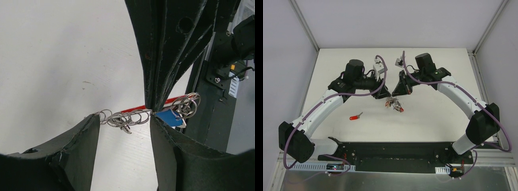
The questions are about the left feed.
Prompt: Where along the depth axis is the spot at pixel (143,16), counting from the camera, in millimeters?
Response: The camera is 106 millimeters from the spot at pixel (143,16).

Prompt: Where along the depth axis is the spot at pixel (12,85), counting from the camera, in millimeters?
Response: The camera is 338 millimeters from the spot at pixel (12,85).

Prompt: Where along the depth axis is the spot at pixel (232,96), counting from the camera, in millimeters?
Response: The camera is 499 millimeters from the spot at pixel (232,96).

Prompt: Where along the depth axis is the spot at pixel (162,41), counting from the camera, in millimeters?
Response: The camera is 110 millimeters from the spot at pixel (162,41).

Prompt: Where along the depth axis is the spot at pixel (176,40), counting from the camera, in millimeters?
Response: The camera is 107 millimeters from the spot at pixel (176,40).

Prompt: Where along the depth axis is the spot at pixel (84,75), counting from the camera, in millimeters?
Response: The camera is 386 millimeters from the spot at pixel (84,75).

